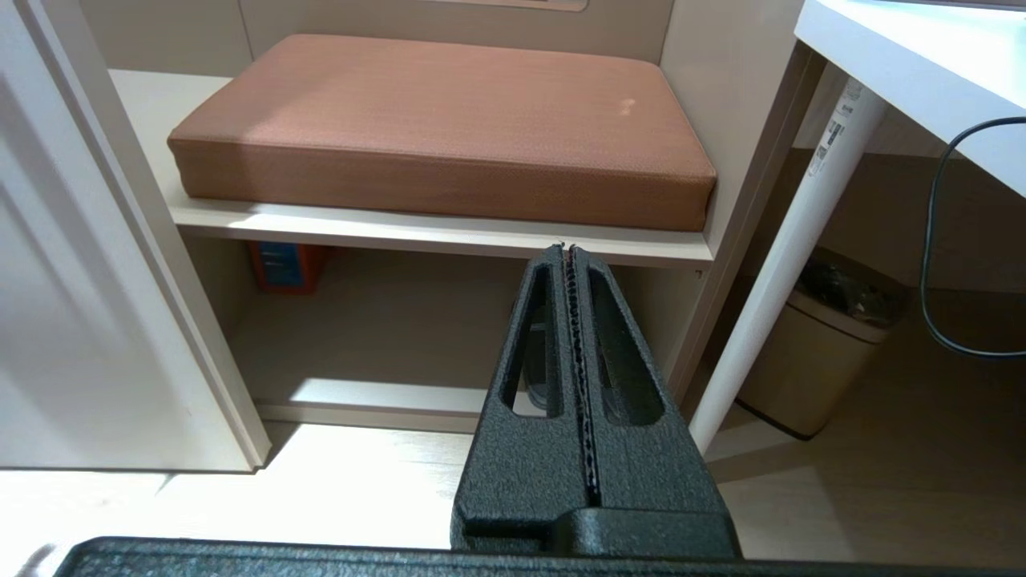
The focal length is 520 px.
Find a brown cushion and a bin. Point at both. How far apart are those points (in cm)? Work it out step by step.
Brown cushion: pixel (442, 121), depth ~ 68.4 cm
Bin: pixel (834, 353), depth ~ 81.0 cm
Offset across the image ~ 68.0 cm
Depth offset = 81.0 - 68.4 = 12.6 cm
Straight-line distance = sqrt(offset across the image**2 + depth offset**2) = sqrt(68.0**2 + 12.6**2) = 69.2 cm
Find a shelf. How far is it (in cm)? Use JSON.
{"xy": [400, 232], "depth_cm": 65.5}
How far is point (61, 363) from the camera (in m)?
0.659
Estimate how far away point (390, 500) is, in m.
0.819
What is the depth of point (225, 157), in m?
0.639
